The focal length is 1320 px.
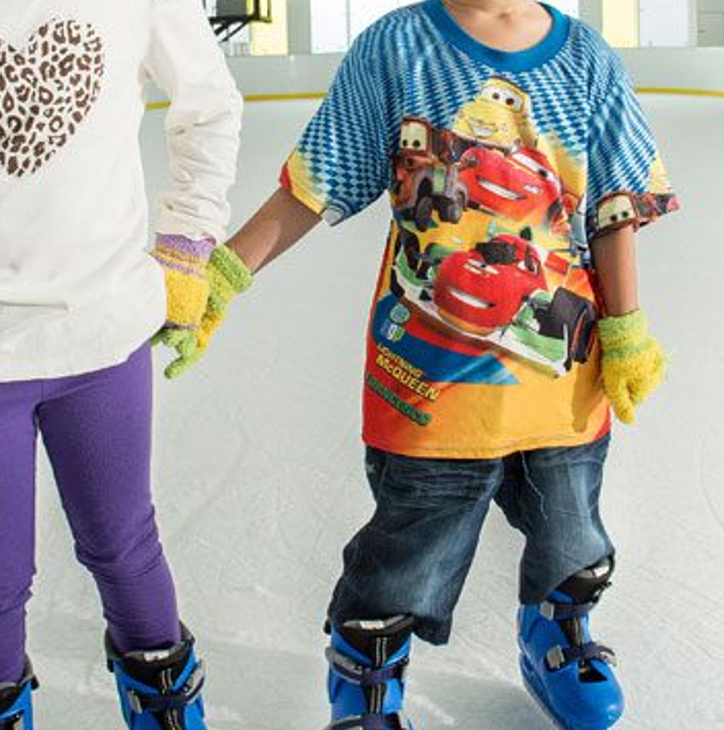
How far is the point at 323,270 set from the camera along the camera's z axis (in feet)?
14.6

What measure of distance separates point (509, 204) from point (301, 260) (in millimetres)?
3404

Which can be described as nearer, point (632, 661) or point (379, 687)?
point (379, 687)

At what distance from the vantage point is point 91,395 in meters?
1.22

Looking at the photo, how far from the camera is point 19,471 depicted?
1.22 meters

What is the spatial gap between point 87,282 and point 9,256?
74mm

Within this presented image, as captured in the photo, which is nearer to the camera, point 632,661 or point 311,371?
point 632,661

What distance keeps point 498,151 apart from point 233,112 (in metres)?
0.27

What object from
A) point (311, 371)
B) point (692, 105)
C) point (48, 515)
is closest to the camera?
point (48, 515)

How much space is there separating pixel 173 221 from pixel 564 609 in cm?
62

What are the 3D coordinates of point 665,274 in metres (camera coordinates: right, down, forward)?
(0.96, -0.29, 4.26)

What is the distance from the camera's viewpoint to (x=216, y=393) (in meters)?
2.90

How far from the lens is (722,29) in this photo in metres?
22.4

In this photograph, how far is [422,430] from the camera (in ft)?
4.20

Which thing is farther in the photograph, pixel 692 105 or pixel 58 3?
pixel 692 105

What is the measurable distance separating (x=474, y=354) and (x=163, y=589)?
0.40 metres

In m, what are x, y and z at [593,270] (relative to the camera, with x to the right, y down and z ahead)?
(0.24, -0.10, 1.37)

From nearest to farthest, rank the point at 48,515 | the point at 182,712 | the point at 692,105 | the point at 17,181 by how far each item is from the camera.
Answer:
the point at 17,181
the point at 182,712
the point at 48,515
the point at 692,105

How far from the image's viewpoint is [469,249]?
125 cm

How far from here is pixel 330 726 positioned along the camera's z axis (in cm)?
138

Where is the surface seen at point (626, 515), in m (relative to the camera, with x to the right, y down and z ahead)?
(0.42, 0.24, 2.18)

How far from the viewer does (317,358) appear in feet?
10.6

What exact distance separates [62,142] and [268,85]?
19.0m
